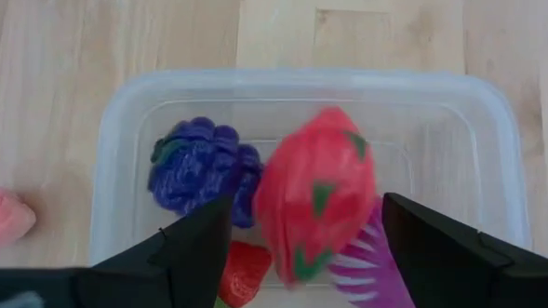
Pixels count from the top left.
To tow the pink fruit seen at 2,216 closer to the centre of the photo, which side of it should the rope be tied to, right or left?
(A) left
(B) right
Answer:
(B)
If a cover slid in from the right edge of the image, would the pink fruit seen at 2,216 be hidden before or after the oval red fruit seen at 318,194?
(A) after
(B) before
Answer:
(A)
